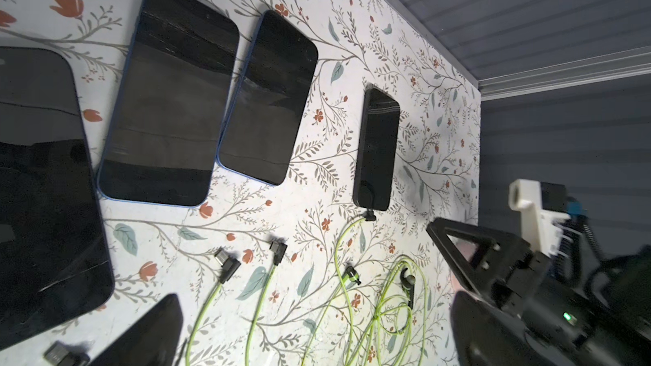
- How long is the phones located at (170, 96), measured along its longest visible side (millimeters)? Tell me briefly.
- Measured along its longest side, the phones located at (170, 96) is about 145mm.
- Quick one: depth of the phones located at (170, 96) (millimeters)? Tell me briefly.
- The camera is separated from the phones located at (170, 96) by 199mm.
